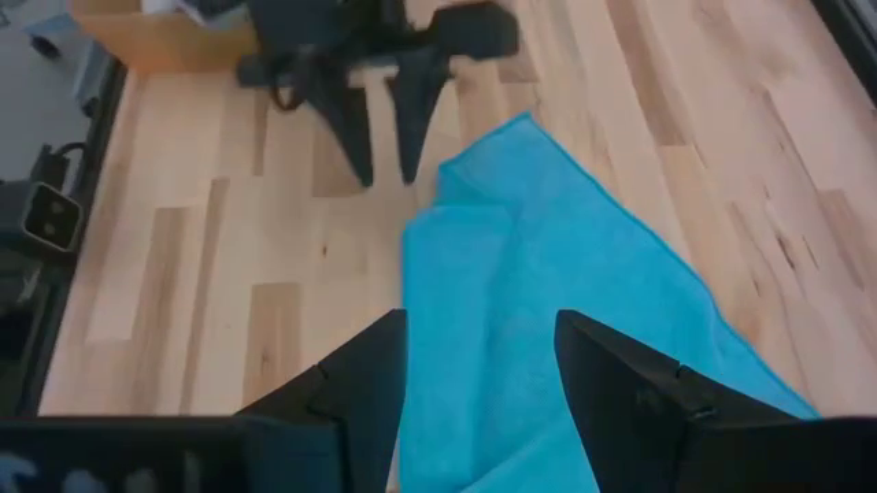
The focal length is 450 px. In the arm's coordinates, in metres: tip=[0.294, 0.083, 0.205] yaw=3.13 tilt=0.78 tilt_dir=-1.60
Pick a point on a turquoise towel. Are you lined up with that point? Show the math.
Turquoise towel: at (525, 245)
Spot straight below the gripper: (451, 403)
Gap right in the image ~ 0.062 m
Gap up in the image ~ 0.121 m
Image right, in the arm's axes = (cos(yaw), sin(yaw)) = (cos(3.13), sin(3.13)) = (-1.000, 0.012)
Image up, in the arm's axes = (-sin(yaw), cos(yaw)) = (-0.012, -1.000)
Move = gap right * image right + gap up * image up = 0.062 * (-1.000, 0.012) + 0.121 * (-0.012, -1.000) = (-0.063, -0.120) m
New position = tip + move = (0.294, 0.083) + (-0.063, -0.120) = (0.231, -0.037) m
Length of the move = sqrt((-0.063)**2 + (-0.120)**2) = 0.136 m
Lined up (within 0.02 m)? 0.136 >= 0.02, so no
